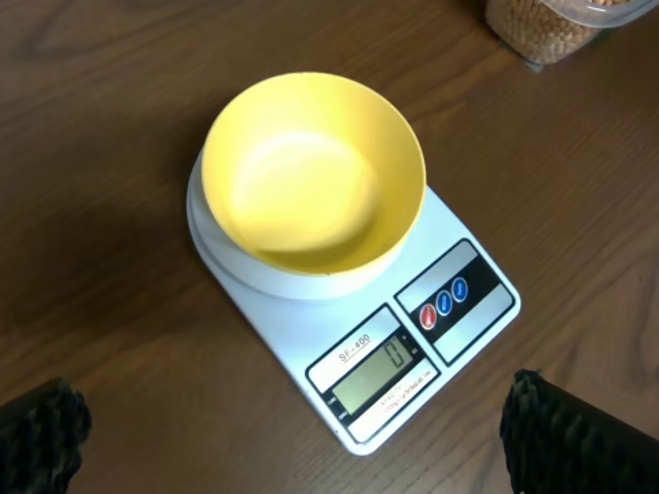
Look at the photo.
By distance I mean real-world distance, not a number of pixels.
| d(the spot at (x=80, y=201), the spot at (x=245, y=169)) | 0.12 m |
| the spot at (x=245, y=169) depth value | 0.28 m |
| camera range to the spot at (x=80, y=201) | 0.29 m |
